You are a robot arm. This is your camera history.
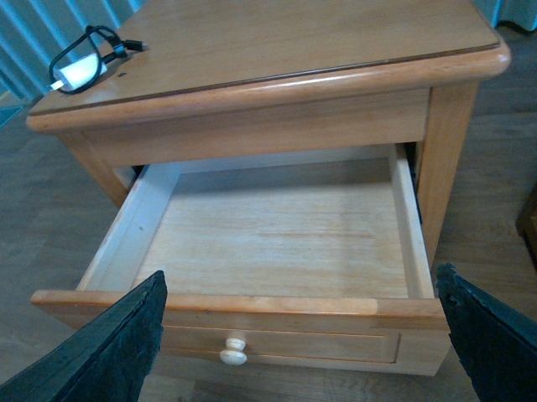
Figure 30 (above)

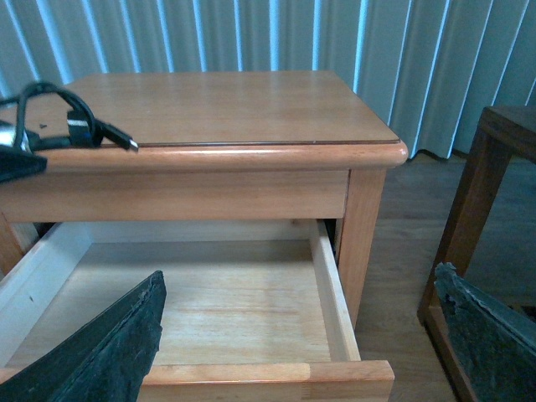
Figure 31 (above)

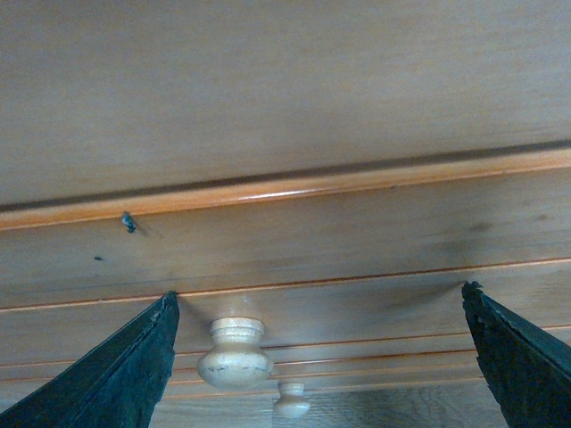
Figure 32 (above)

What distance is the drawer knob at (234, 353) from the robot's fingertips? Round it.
0.03 meters
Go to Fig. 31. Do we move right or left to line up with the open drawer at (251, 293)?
Left
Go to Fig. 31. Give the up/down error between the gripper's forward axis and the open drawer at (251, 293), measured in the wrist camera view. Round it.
Down by 0.23 meters
